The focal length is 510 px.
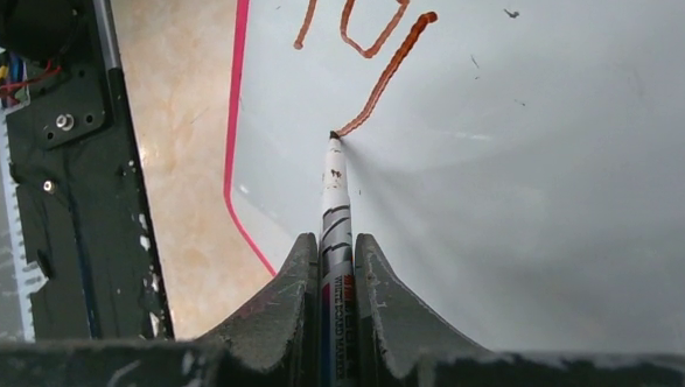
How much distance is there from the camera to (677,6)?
8.3cm

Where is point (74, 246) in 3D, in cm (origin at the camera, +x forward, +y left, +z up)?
(40.1, 21.0, -4.1)

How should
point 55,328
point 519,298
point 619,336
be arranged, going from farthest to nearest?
point 55,328, point 519,298, point 619,336

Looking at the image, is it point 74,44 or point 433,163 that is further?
point 74,44

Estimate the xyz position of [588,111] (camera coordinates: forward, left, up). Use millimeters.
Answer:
(110, -55, 18)

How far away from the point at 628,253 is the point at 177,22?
373 mm

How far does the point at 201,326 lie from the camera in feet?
1.207

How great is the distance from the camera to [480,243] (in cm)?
16.0

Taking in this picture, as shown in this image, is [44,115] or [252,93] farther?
[44,115]

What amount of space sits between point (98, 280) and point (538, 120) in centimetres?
37.1

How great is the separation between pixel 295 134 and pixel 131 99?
0.808 feet

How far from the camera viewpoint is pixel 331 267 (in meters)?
0.115

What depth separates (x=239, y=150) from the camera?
0.271m

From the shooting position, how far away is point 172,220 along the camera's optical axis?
15.09 inches

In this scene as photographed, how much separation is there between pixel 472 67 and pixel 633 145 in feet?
0.141

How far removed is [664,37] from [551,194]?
0.165 ft

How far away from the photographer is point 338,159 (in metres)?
0.174

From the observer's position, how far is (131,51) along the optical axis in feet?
1.344

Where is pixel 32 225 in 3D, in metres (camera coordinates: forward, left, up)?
(0.415, 0.252, -0.026)

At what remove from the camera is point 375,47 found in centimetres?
15.2

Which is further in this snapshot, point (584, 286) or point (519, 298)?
point (519, 298)

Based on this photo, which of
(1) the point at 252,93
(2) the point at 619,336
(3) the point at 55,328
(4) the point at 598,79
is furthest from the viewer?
(3) the point at 55,328
